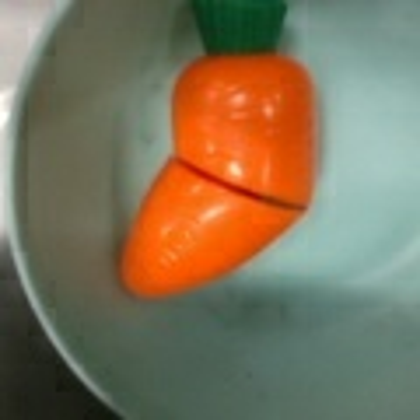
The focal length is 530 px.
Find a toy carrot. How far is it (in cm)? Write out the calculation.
Pixel: (239, 173)
Endpoints: (177, 138), (312, 176)
Size in pixels = √((312 − 177)² + (176 − 138)²) = 140 px
True size ≈ 3.2 cm
Distance from the camera = focal length × true size ÷ size in pixels = 530 × 3.2 ÷ 140 = 12.1 cm
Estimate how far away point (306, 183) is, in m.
0.124
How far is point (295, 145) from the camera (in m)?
0.120
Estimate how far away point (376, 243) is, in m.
0.154
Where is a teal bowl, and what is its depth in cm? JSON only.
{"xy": [323, 323], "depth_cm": 15.7}
